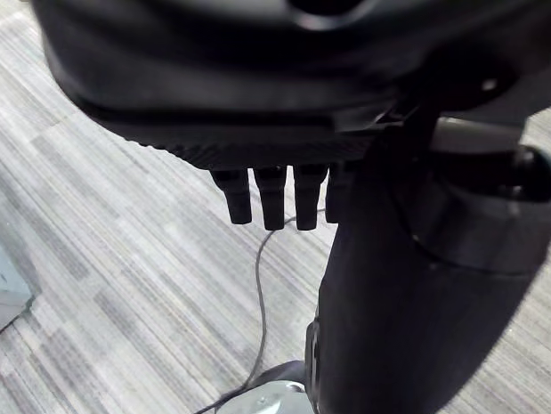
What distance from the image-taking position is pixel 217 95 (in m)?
0.053

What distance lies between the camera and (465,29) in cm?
3.9

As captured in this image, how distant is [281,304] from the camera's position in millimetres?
557

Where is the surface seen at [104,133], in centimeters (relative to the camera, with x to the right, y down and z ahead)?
(-45.3, -19.3, 75.2)

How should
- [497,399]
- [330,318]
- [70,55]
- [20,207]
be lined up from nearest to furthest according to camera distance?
[70,55] → [330,318] → [497,399] → [20,207]

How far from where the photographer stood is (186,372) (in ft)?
1.686

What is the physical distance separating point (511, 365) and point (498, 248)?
0.761 meters

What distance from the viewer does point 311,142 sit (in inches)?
2.50

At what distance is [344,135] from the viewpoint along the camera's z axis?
6.0cm

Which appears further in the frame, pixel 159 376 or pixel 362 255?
pixel 159 376

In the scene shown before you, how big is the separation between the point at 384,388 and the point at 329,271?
0.031m

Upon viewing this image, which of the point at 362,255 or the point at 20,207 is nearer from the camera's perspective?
the point at 362,255

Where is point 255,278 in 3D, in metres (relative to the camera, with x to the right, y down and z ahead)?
(-0.043, 0.154, 0.577)

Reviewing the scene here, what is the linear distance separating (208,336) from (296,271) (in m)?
0.221

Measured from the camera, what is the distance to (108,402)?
0.508m

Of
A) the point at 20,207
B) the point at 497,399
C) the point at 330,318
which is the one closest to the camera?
the point at 330,318

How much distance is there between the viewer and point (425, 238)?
0.147 feet

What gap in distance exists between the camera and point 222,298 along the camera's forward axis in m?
0.562

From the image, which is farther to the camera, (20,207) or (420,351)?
(20,207)

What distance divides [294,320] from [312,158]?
1.754ft

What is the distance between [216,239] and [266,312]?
19.5cm

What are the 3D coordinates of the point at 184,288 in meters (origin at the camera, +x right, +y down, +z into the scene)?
(-0.190, 0.174, 0.574)

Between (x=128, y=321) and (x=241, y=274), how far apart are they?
243 millimetres
